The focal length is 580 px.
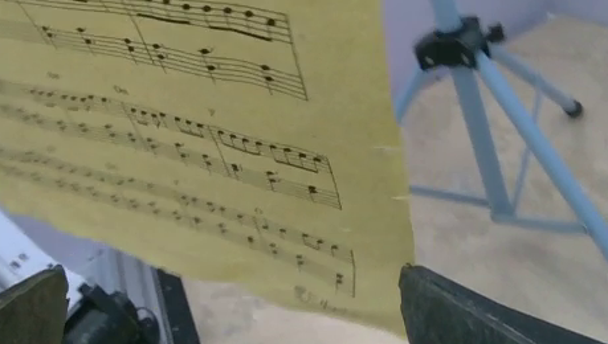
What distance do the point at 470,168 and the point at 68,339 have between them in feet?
1.625

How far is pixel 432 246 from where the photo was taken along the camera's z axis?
0.652 metres

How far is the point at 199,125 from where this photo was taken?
0.144 metres

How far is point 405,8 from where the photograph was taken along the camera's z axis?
871mm

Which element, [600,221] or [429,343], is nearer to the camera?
[429,343]

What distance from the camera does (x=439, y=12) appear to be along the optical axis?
462mm

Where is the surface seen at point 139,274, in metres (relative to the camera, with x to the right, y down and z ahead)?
(-0.230, 0.143, 0.790)

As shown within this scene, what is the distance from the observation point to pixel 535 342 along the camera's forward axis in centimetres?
8.7

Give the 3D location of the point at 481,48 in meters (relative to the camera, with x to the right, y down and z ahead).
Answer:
(0.137, -0.097, 0.459)

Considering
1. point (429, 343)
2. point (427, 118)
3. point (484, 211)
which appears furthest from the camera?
point (427, 118)

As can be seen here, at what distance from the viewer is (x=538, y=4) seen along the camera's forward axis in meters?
0.943

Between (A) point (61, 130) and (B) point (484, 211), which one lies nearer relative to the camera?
(A) point (61, 130)

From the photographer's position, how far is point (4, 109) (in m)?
0.188

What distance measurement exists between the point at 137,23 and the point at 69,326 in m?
0.484

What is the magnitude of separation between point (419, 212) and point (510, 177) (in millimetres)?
111

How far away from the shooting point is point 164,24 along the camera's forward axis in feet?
0.397

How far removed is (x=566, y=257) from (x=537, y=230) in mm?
44

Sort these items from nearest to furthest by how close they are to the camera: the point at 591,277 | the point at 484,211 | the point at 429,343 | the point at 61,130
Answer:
the point at 429,343 → the point at 61,130 → the point at 591,277 → the point at 484,211

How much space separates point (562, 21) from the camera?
0.914 m

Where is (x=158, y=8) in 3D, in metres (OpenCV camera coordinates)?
(-0.031, -0.035, 0.118)

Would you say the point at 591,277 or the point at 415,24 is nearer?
the point at 591,277

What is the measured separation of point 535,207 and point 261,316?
12.64 inches

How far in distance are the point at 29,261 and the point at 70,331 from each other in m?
0.077
